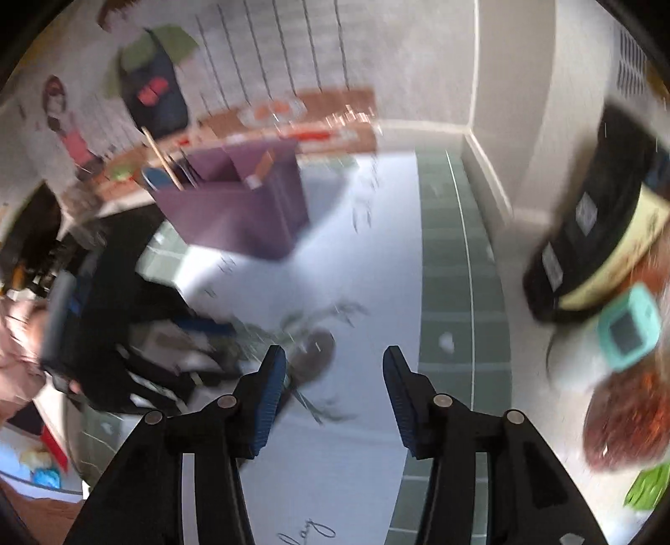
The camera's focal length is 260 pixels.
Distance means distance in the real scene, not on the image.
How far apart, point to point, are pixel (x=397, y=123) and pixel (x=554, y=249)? 11.3 inches.
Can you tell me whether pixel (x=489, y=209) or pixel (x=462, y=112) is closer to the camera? Pixel (x=489, y=209).
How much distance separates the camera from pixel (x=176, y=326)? 7.6 inches.
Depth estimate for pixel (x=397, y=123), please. 12.9 inches.
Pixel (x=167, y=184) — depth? 9.8 inches.
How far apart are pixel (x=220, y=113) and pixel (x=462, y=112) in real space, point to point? 15.5 inches.
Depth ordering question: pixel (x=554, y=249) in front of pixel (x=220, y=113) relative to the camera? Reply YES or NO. YES.
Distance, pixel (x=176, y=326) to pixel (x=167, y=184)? 7.1 inches.
